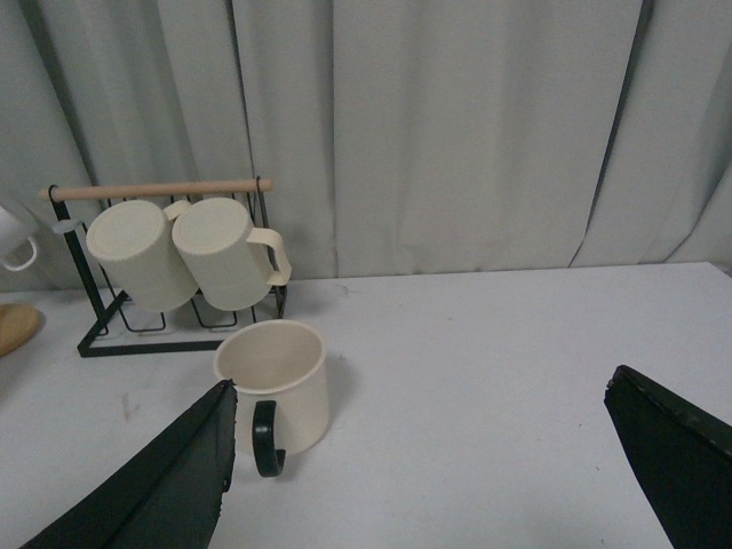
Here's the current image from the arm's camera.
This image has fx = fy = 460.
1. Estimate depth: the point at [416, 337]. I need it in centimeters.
Close to 53.3 cm.
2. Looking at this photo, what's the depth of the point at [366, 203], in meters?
It's 0.571 m away.
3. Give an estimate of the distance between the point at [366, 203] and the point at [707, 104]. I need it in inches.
I'd say 15.9 in.
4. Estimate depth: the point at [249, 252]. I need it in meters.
The point at [249, 252] sits about 0.443 m away.
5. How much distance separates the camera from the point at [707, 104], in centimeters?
The camera is 51.0 cm from the point at [707, 104].
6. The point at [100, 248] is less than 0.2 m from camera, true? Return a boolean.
false
